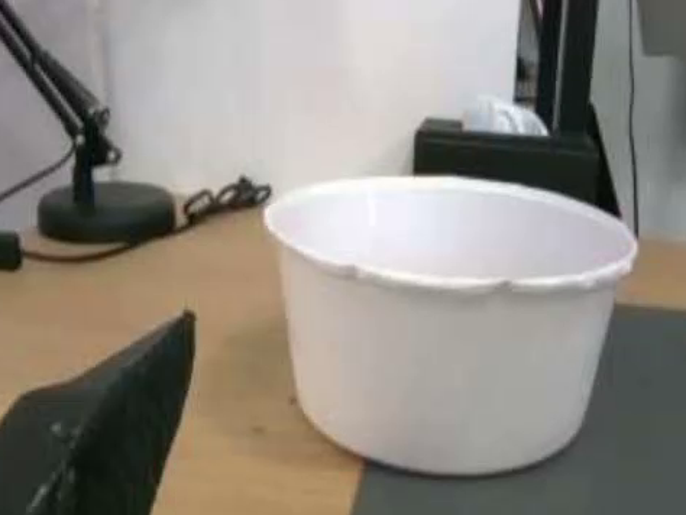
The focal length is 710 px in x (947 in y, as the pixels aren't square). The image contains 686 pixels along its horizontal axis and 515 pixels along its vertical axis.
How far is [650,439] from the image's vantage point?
16.83 inches

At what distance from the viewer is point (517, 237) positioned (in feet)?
1.741

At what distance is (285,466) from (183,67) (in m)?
0.623

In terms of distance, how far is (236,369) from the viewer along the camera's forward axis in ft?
1.710

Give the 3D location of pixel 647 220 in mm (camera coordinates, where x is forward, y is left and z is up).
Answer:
(2915, -1298, 119)

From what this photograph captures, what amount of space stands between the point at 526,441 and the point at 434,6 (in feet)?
1.845

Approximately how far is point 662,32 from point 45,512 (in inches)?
84.40

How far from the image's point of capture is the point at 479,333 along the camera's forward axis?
0.366m

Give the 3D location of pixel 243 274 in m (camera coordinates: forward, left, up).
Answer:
(0.698, 0.094, -0.014)

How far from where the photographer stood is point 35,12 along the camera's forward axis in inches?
36.44

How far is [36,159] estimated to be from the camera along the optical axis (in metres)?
0.980

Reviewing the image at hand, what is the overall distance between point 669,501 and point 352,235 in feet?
0.878

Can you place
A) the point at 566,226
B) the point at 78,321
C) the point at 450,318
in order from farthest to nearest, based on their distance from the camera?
the point at 78,321 > the point at 566,226 > the point at 450,318

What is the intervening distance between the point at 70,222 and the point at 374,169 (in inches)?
14.23

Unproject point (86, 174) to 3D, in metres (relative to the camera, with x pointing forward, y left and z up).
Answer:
(0.809, 0.278, 0.065)

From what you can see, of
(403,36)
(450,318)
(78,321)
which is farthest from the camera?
(403,36)

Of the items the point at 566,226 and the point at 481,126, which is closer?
the point at 566,226

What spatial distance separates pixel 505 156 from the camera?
0.764 m

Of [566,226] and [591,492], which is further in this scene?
[566,226]

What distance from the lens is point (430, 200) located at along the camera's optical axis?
0.557m

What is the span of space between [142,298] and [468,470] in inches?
13.94

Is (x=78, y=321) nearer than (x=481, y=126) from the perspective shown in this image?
Yes

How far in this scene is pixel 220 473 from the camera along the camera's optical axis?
16.07 inches
